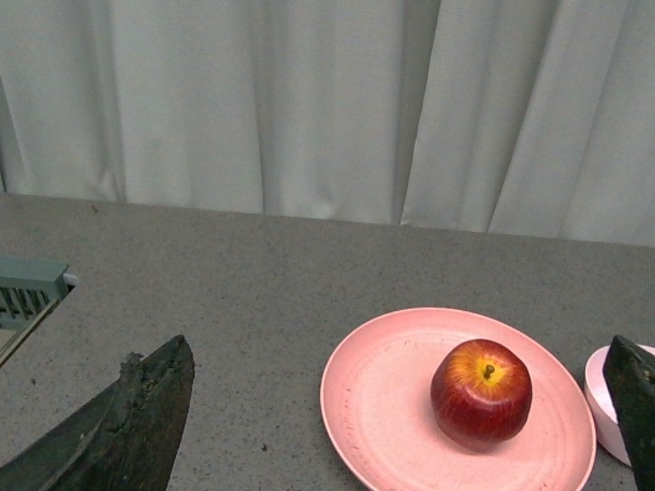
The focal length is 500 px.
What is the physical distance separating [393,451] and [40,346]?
1.202ft

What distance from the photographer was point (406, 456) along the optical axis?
39.0 centimetres

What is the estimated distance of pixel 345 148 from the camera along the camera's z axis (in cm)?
67.4

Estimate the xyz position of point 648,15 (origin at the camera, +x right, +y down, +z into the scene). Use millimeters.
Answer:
(362, -260, 548)

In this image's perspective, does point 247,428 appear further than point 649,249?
No

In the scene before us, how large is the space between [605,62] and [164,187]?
23.96 inches

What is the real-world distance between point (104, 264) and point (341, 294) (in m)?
0.301

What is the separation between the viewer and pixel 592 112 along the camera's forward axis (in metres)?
0.594

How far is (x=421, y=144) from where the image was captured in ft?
2.116

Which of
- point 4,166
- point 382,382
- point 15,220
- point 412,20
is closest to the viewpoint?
point 382,382

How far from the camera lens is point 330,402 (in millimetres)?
417

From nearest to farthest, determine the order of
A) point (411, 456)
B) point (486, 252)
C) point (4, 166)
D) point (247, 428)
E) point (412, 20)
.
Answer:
point (411, 456)
point (247, 428)
point (412, 20)
point (486, 252)
point (4, 166)

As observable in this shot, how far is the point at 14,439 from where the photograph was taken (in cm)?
40.8

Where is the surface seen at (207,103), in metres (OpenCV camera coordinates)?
(-0.157, -0.187, 0.665)

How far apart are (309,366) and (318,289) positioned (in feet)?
0.413

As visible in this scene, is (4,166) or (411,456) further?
(4,166)

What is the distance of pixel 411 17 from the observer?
0.592m

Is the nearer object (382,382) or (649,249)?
(382,382)

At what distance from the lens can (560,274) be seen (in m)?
0.626

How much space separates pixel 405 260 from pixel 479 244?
11.9 cm

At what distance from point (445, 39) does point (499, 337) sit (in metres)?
0.343

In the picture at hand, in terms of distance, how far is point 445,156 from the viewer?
65.3cm

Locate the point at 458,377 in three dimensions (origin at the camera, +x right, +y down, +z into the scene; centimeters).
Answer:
(10.0, 10.1, 37.0)
